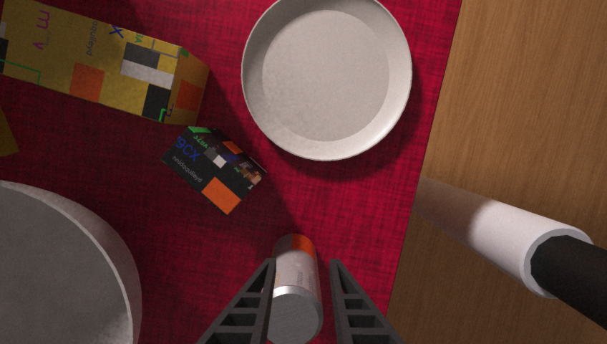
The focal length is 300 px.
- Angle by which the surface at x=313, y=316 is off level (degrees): 0
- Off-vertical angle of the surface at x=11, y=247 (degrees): 39
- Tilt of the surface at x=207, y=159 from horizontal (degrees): 0
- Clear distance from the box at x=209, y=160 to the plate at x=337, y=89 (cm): 3.2
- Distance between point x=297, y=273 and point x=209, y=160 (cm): 12.1
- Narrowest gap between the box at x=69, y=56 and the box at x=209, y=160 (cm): 2.2
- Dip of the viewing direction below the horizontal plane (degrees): 83
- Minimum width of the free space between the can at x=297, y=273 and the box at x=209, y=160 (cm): 6.5
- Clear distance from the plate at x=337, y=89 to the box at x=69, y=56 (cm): 3.8
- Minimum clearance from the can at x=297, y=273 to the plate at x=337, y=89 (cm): 9.0
